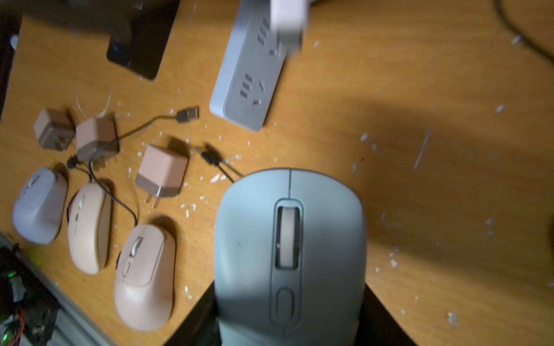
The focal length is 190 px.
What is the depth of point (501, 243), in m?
0.13
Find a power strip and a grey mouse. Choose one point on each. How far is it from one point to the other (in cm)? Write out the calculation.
Power strip: pixel (252, 61), depth ≈ 15.9 cm
Grey mouse: pixel (270, 253), depth ≈ 6.5 cm
Offset across the image ≈ 11.1 cm
Depth offset = 15.9 − 6.5 = 9.4 cm
Straight-line distance = √(offset across the image² + depth offset²) = √(11.1² + 9.4²) = 14.5 cm
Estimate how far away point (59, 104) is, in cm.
32.1
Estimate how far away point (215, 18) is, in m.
0.22
